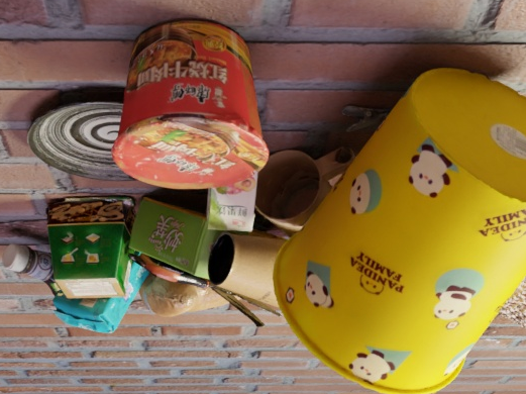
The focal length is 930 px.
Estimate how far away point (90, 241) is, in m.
1.14
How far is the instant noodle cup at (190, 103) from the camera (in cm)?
83.1
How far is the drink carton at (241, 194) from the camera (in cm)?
98.9
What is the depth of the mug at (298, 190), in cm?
106.4
